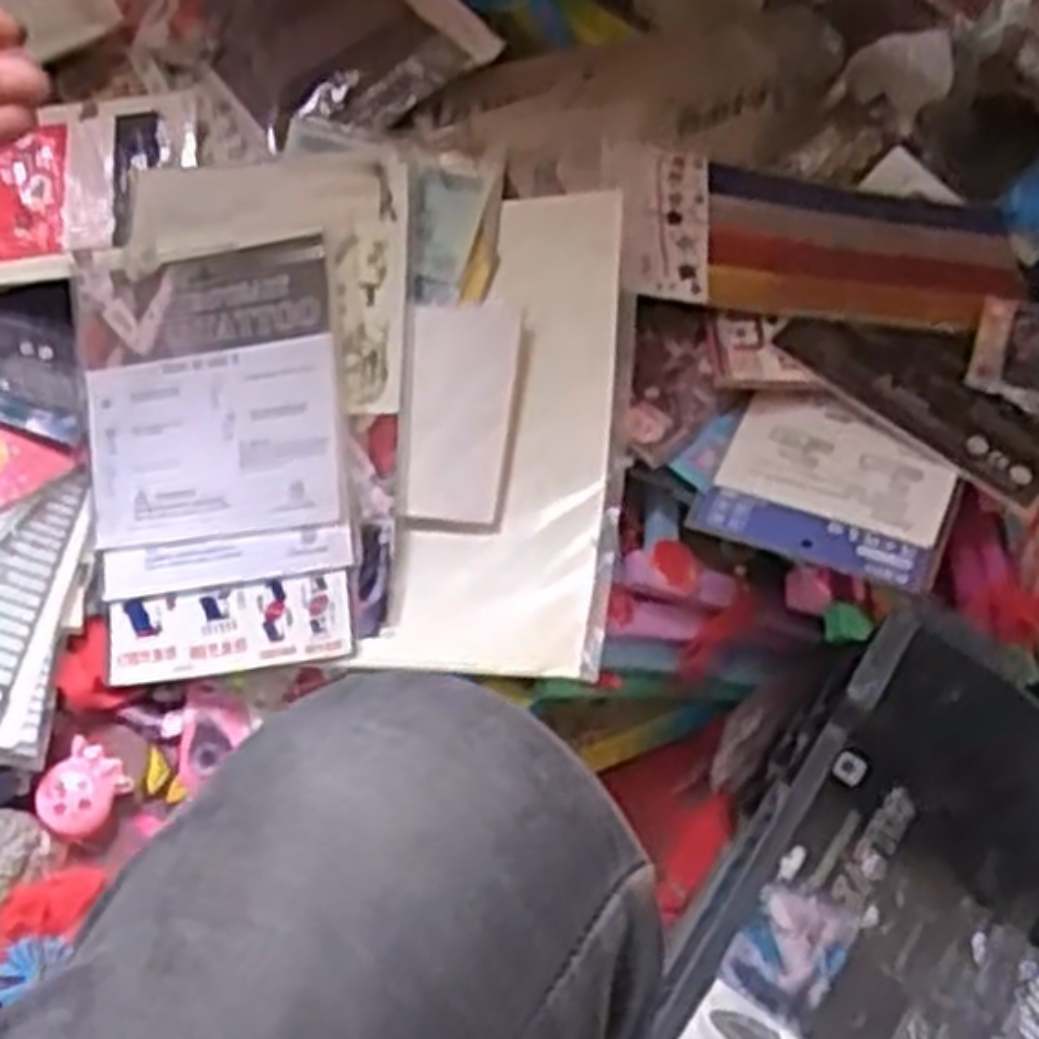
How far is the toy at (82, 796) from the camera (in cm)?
76.3
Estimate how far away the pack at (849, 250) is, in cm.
77.3
